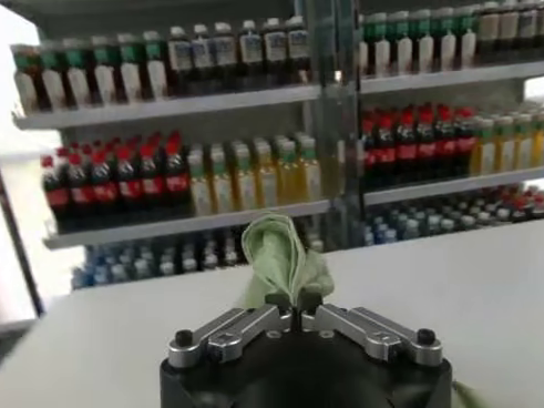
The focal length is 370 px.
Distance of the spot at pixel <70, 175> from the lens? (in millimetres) 1074 mm
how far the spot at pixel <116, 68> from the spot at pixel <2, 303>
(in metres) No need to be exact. 1.48 m
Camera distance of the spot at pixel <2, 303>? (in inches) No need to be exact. 71 in
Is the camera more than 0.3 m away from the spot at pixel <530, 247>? Yes
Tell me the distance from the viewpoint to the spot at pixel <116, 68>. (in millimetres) 1055 mm
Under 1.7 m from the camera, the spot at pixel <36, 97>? Yes
